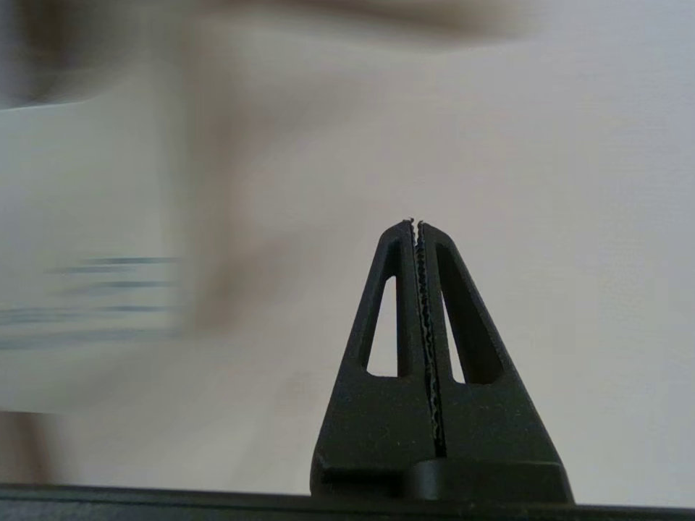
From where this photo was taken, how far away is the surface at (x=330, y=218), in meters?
Roughly 0.198 meters

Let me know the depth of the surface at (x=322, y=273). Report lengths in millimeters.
Roughly 203 millimeters

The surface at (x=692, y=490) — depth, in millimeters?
Roughly 222 millimeters

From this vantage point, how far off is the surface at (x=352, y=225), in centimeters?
Roughly 19.8 centimeters

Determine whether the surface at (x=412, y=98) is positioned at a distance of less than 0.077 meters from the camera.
No

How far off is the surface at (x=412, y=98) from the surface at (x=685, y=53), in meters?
Roughly 0.118 meters

